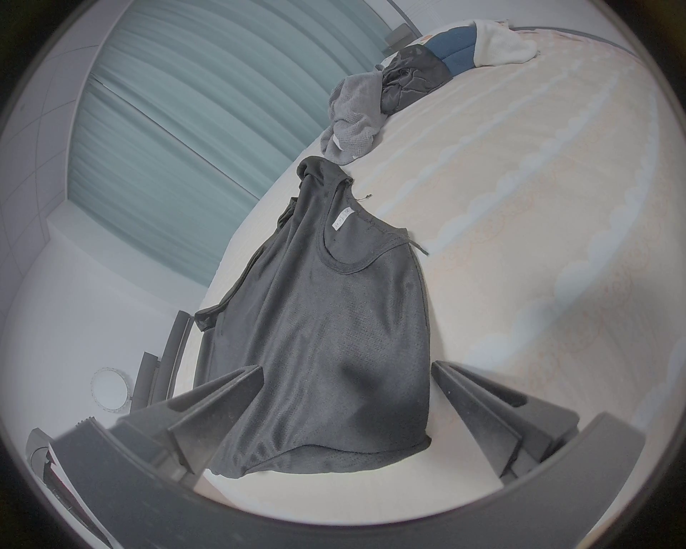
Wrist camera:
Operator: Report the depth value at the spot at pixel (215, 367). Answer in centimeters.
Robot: ~29.1 centimeters
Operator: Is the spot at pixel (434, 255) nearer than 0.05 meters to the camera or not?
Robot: no
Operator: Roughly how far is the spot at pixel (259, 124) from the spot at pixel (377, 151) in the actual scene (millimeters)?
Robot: ~1386 millimeters
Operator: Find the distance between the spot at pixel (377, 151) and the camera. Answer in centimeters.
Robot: ~25.2 centimeters
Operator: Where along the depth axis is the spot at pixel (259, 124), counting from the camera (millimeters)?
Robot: ~1054 millimeters
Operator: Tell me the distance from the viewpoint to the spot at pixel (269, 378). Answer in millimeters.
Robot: ~162 millimeters
